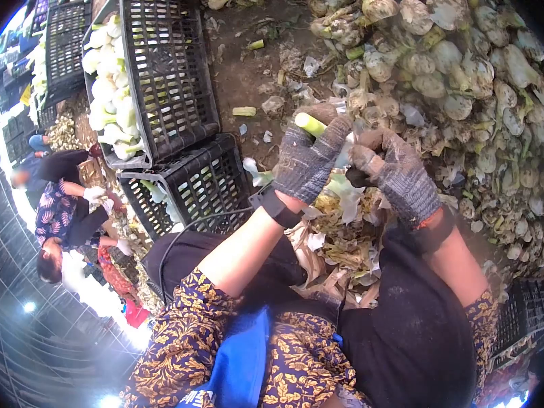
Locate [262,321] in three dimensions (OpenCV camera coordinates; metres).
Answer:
(-0.010, 0.127, 0.202)

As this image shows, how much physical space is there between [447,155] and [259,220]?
0.371 meters

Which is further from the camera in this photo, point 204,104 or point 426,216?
point 204,104

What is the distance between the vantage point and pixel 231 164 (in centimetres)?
52.1

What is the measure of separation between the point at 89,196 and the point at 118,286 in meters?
1.838

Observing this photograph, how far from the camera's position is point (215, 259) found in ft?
0.830

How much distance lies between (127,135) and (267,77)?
1.137ft

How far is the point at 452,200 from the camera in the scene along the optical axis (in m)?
0.319

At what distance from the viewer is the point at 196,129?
0.443m

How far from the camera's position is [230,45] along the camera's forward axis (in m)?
0.385

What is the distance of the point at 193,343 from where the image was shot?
0.171 meters

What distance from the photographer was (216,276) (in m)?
0.242

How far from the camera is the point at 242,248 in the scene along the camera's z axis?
0.245 m

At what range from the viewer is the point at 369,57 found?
23.4cm

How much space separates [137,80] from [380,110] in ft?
1.400

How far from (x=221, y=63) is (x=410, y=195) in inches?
19.26

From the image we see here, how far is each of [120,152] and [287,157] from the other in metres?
0.431

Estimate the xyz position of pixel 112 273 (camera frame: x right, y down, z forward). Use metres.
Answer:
(-1.833, 0.782, 1.792)

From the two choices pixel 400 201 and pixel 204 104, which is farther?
pixel 204 104

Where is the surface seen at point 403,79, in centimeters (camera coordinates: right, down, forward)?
(20.6, -19.7, 23.6)
